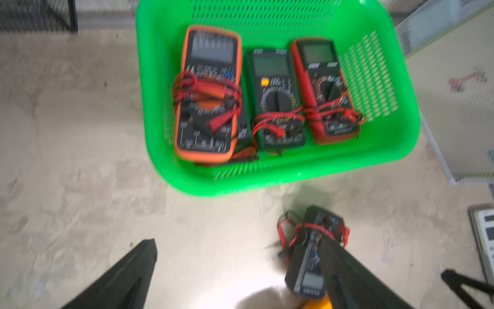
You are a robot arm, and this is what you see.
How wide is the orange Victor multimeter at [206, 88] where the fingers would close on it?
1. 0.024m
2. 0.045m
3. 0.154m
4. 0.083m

4

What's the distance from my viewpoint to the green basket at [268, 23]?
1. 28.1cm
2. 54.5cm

1

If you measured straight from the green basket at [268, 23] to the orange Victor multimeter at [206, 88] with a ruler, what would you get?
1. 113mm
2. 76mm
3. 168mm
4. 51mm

3

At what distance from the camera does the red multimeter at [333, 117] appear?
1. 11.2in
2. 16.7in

1

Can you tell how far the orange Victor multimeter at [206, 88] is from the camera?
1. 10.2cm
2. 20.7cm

2

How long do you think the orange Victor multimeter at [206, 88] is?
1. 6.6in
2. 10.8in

1

